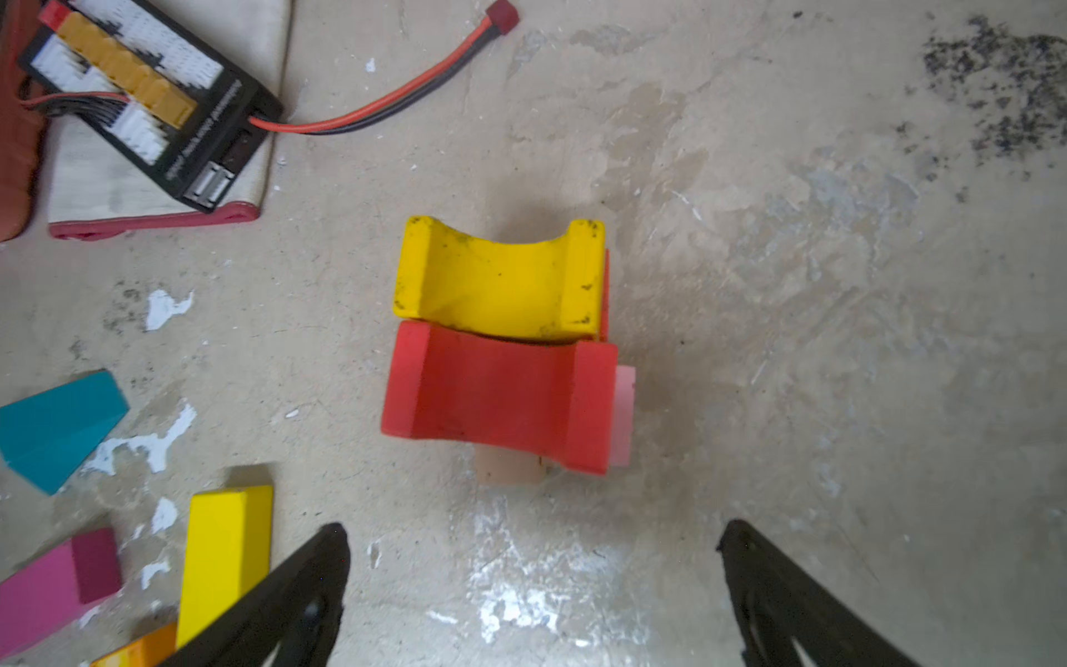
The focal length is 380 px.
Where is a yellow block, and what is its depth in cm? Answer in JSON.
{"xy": [505, 290], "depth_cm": 12.0}
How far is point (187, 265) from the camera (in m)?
0.20
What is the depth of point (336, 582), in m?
0.09
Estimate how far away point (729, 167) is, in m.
0.15
